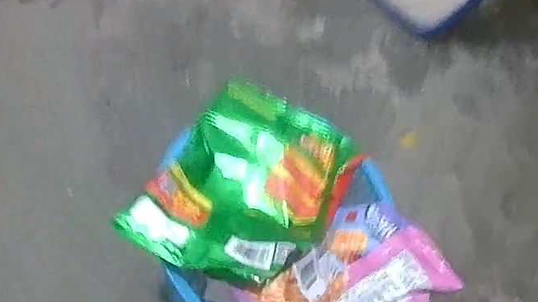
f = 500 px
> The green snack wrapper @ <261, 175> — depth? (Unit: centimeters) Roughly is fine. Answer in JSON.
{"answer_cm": 47}
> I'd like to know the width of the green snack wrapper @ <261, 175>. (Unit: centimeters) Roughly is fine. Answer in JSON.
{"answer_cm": 15}
